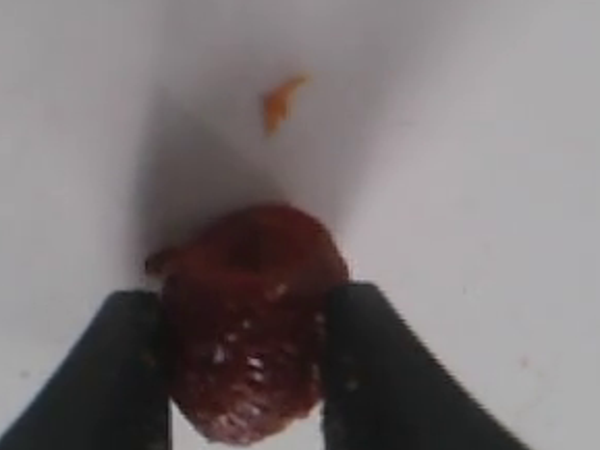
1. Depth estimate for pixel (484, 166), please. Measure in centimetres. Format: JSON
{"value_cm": 15.5}
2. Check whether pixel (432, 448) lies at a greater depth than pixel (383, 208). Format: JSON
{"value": false}
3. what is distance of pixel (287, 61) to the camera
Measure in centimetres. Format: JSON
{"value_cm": 12.8}
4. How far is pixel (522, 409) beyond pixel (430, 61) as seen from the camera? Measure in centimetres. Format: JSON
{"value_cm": 4.9}
